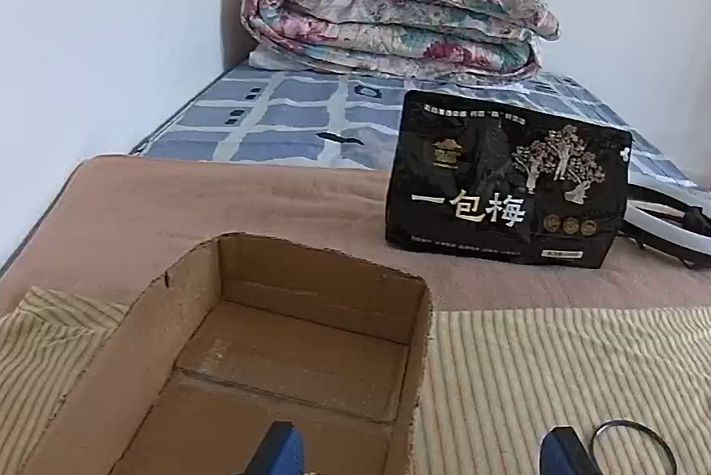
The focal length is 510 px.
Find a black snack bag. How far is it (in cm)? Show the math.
Position in the image: (490, 180)
Edges: (496, 258), (522, 108)
Size in pixels = √((522 − 496)² + (258 − 108)²) = 152 px
Real size ≈ 14.8 cm
Depth = focal length × real size ÷ size in pixels = 510 × 14.8 ÷ 152 = 49.7 cm
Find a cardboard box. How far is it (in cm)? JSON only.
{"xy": [250, 334], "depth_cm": 34.7}
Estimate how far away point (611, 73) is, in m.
1.563
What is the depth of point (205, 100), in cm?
84.6
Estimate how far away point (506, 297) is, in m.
0.448
